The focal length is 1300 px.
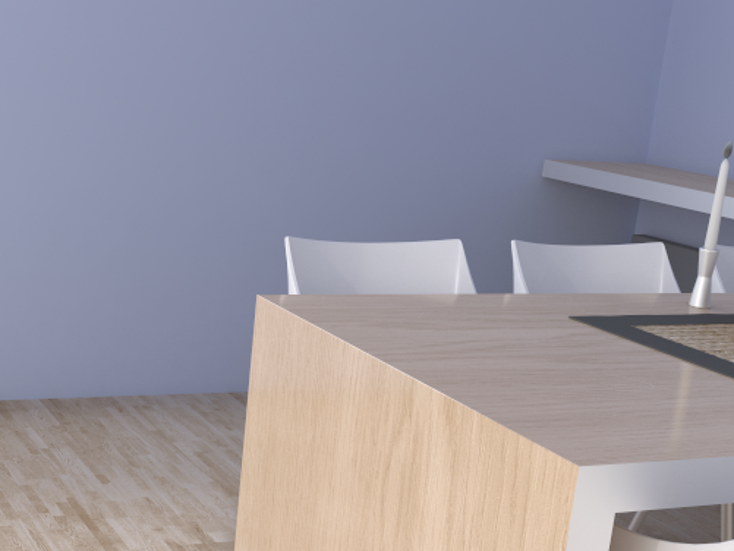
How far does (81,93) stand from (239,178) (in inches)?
23.7

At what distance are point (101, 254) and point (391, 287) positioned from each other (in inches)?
57.9

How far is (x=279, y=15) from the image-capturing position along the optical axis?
4.25m

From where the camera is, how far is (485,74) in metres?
4.67

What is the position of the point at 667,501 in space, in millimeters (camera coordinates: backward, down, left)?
(-1729, 296, -389)

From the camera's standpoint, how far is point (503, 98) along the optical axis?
4718 millimetres

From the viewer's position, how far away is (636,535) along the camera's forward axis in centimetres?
179

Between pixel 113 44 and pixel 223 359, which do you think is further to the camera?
pixel 223 359

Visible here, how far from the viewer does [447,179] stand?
4.68m

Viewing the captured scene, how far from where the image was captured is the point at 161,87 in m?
4.11

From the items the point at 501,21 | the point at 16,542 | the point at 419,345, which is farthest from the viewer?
the point at 501,21

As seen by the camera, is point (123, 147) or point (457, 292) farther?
point (123, 147)

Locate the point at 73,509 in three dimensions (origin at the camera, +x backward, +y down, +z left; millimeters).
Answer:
(-3205, 590, 740)

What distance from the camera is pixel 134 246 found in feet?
13.7

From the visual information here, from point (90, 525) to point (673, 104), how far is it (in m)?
2.85

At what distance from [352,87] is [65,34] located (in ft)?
3.28

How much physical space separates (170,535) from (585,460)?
5.49 feet

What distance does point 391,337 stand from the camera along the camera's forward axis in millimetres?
2255

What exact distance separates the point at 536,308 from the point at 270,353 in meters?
0.56

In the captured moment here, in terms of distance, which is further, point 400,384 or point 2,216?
point 2,216

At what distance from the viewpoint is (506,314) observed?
8.41 feet

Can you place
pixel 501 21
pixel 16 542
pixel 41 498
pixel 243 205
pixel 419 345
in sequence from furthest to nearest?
pixel 501 21 > pixel 243 205 > pixel 41 498 > pixel 16 542 > pixel 419 345

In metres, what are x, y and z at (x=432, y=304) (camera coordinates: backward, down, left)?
(-2.59, 0.06, -0.13)
